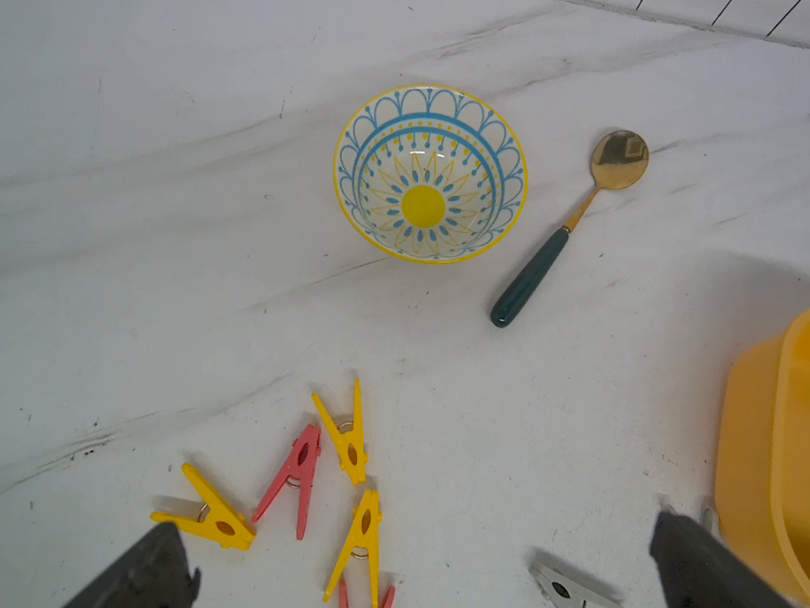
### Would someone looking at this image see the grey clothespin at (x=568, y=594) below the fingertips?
Yes.

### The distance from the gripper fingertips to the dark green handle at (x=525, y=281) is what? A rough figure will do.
0.24 m.

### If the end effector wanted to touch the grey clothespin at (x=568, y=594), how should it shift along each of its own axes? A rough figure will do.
Right: 0.09 m, down: 0.19 m, forward: 0.10 m.

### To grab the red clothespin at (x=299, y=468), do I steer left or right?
Left.

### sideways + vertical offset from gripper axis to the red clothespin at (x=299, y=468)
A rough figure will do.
Left: 0.06 m, down: 0.13 m.

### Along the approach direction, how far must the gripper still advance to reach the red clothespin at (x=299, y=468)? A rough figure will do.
0.13 m.

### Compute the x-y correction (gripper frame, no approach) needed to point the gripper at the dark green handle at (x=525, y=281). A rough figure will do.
Right: 0.08 m, down: 0.07 m.

